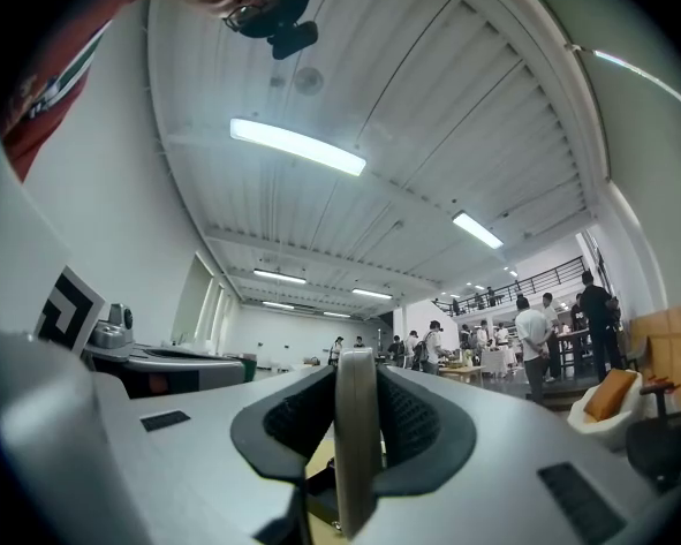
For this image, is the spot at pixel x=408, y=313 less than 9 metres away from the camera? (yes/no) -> Yes
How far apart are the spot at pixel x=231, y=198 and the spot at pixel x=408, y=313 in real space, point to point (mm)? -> 4991 millimetres
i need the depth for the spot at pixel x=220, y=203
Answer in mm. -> 2623 millimetres
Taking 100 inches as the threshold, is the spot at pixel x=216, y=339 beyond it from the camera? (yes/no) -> Yes
